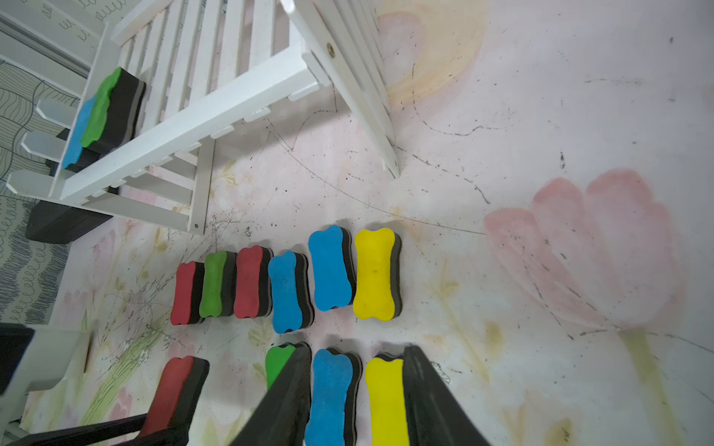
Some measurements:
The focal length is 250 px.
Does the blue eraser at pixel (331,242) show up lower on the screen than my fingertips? No.
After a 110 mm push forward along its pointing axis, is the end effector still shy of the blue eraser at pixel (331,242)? yes
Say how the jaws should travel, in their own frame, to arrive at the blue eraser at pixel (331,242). Move the gripper 23 mm to the left, 38 mm down and 141 mm forward.
